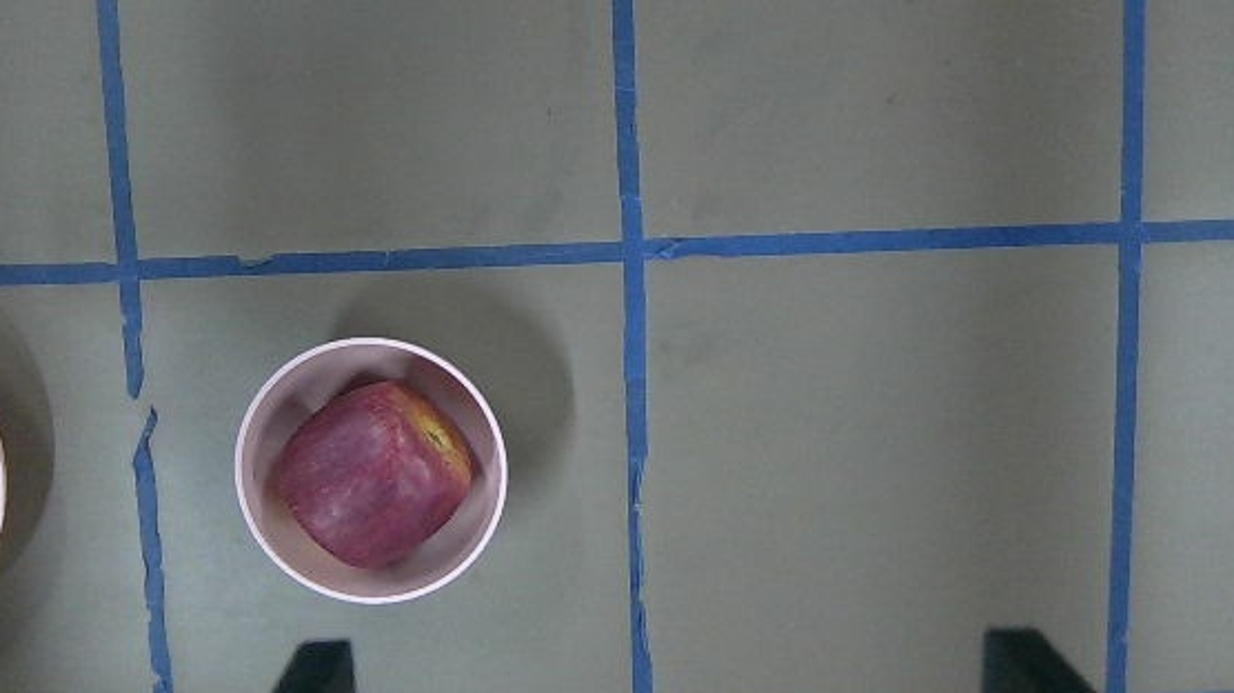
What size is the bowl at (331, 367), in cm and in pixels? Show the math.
Actual span: about 12.2 cm
Edges: (236, 470), (507, 470)
Apparent span = 507 - 236 = 271 px
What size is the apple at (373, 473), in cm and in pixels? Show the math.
Actual span: about 7.9 cm
Edges: (311, 536), (438, 409)
Apparent span = sqrt((438 - 311)^2 + (536 - 409)^2) = 180 px
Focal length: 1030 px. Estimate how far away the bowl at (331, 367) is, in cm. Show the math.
Distance from the camera = focal length * actual span / apparent span = 1030 * 12.2 / 271 = 46.4 cm
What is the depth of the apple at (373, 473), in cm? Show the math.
Distance from the camera = focal length * actual span / apparent span = 1030 * 7.9 / 180 = 45.2 cm
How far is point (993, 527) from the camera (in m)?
0.50
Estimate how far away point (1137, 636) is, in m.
0.51
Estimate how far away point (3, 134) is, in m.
0.49
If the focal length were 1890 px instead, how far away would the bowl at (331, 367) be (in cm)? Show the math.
Distance from the camera = focal length * actual span / apparent span = 1890 * 12.2 / 271 = 85.1 cm
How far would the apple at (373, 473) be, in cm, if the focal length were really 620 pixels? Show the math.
Distance from the camera = focal length * actual span / apparent span = 620 * 7.9 / 180 = 27.2 cm
